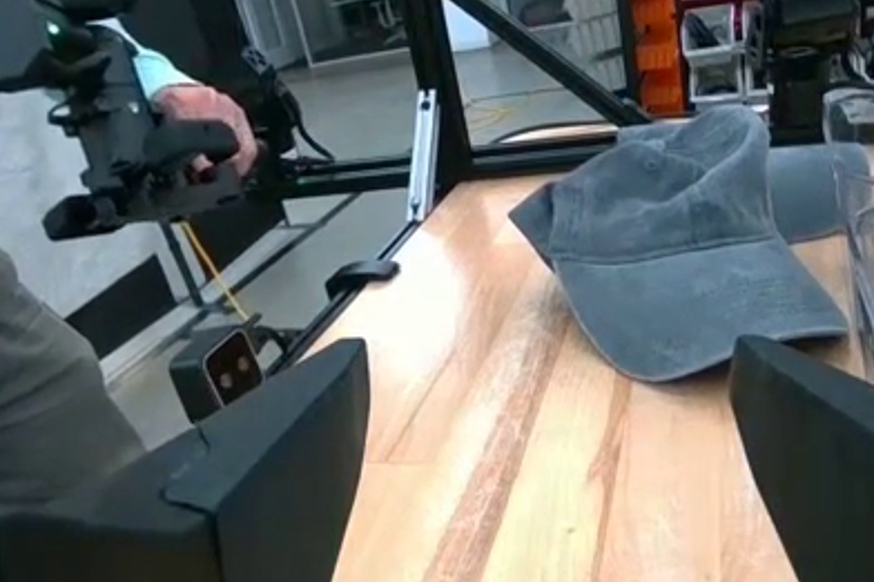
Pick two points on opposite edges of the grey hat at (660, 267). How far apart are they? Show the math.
Actual size ≈ 13.5 cm
Edge pixels: (571, 305), (773, 221)
Apparent size = √((773 − 571)² + (305 − 221)²) = 219 px
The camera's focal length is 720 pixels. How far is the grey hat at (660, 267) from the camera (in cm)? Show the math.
Depth = focal length × actual size ÷ apparent size = 720 × 13.5 ÷ 219 = 44.4 cm
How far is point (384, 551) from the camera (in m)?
0.325
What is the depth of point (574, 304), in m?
0.456
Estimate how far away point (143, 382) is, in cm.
255.8
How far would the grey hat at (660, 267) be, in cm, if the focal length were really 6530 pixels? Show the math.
Depth = focal length × actual size ÷ apparent size = 6530 × 13.5 ÷ 219 = 402.5 cm
